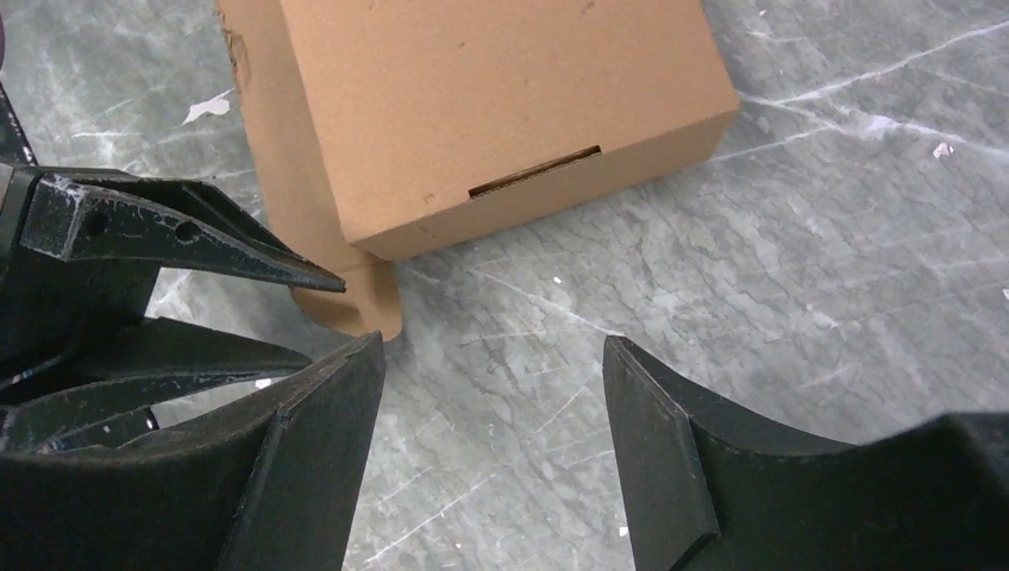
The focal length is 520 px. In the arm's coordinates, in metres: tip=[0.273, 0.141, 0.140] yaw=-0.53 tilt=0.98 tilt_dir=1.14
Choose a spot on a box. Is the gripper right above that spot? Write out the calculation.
Box: pixel (461, 113)
Going straight down, the gripper lands at: (541, 343)
Gap right in the image ≈ -0.030 m
Gap up in the image ≈ 0.102 m
Image right, in the arm's axes = (cos(yaw), sin(yaw)) = (cos(-0.53), sin(-0.53)) = (0.863, -0.506)
Image up, in the arm's axes = (-sin(yaw), cos(yaw)) = (0.506, 0.863)
Move = gap right · image right + gap up · image up = -0.030 · (0.863, -0.506) + 0.102 · (0.506, 0.863) = (0.026, 0.103) m
Goal = tip + move = (0.273, 0.141) + (0.026, 0.103) = (0.299, 0.244) m
Length of the move = √(0.026² + 0.103²) = 0.106 m
Lined up (within 0.02 m)? 0.106 ≥ 0.02, so no
